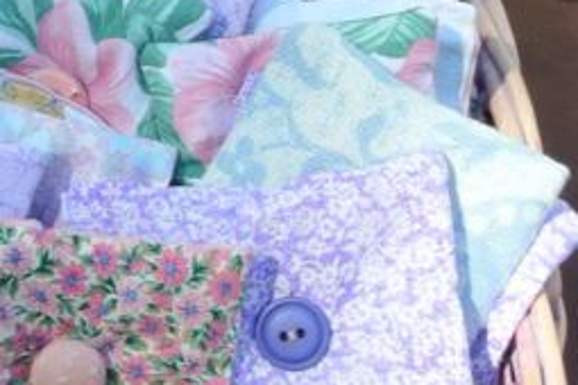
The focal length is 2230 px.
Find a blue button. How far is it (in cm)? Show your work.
Location: (293, 334)
Endpoints: (259, 318), (327, 349)
Apparent size = sqrt((327 - 259)^2 + (349 - 318)^2) = 75 px
Actual size: about 2.2 cm
Depth = focal length * actual size / apparent size = 2230 * 2.2 / 75 = 65.4 cm
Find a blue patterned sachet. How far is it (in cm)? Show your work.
Location: (379, 130)
Endpoints: (257, 84), (538, 225)
Apparent size = sqrt((538 - 257)^2 + (225 - 84)^2) = 314 px
Actual size: about 9.7 cm
Depth = focal length * actual size / apparent size = 2230 * 9.7 / 314 = 68.9 cm
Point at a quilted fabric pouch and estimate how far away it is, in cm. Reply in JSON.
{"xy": [332, 318], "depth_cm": 65.2}
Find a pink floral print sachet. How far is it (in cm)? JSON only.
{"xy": [96, 311], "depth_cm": 63.1}
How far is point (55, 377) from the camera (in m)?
0.625
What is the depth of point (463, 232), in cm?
66.9
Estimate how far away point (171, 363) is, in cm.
63.4
